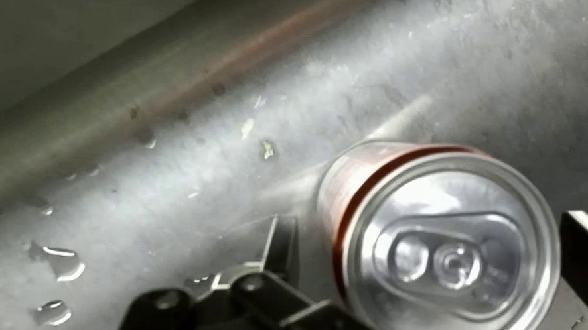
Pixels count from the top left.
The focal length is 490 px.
Can you tell if the surface at (269,266) is more than 58 millimetres away from the camera? (yes/no) -> Yes
How far is the surface at (202,329) from the surface at (269,266)? -> Roughly 24 millimetres.
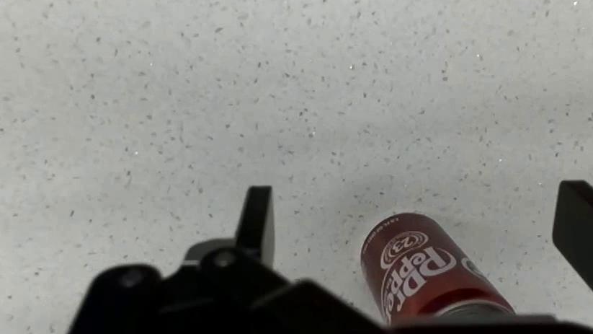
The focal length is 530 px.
Can you tell if the can located at (427,268) is more than 500 millimetres away from the camera? (yes/no) -> No
How far is the can located at (427,268) from the surface at (431,120)? -> Roughly 94 millimetres.
